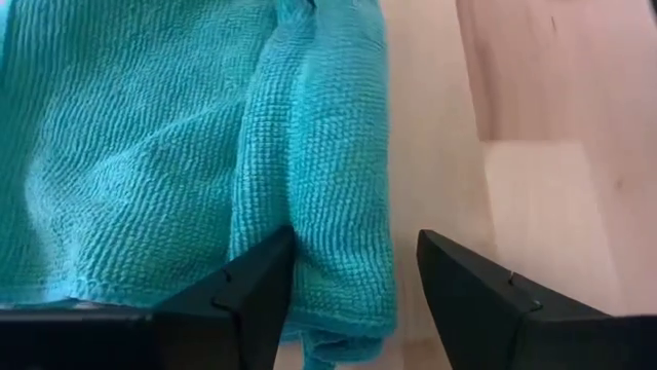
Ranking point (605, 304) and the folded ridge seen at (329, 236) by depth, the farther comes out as point (605, 304).
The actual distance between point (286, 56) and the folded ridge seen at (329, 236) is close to sixty millimetres.
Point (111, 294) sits eighty-nine millimetres from the camera.
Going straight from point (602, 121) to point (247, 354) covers one hundred fifty-five millimetres.
